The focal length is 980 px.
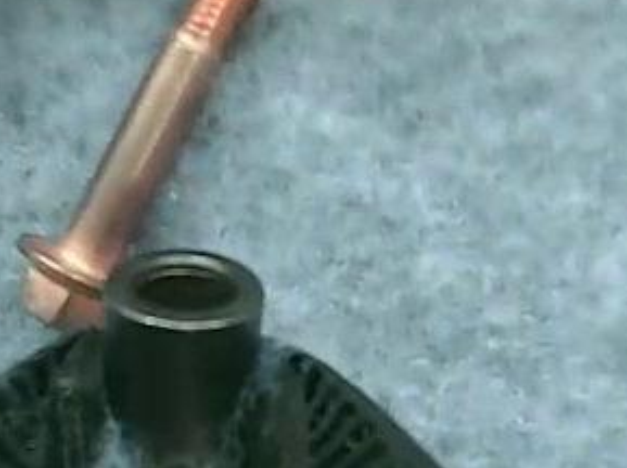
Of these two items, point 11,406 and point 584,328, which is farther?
point 584,328

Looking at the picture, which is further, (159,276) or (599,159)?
(599,159)

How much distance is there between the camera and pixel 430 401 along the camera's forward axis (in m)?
0.15

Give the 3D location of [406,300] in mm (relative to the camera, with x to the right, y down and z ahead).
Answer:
(14, 10, 148)

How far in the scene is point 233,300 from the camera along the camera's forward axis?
0.373ft

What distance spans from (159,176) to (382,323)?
0.133ft

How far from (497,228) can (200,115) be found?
48 millimetres

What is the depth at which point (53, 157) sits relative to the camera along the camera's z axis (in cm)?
15.7

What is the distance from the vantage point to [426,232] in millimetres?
147

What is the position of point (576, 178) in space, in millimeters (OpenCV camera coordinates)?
(37, -8, 143)

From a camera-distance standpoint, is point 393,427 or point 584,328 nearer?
point 393,427

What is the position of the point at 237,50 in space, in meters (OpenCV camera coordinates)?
(-0.012, -0.029, 0.151)

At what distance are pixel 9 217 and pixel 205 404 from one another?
65 mm

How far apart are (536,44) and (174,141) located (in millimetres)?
55

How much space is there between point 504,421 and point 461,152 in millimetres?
40

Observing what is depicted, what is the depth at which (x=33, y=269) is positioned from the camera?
0.14 metres

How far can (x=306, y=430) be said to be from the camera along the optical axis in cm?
11.0

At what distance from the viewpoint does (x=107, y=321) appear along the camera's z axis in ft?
0.37

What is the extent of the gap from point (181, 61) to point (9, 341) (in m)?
0.06

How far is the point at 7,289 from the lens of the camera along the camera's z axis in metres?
0.16

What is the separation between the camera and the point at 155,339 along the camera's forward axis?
0.11m
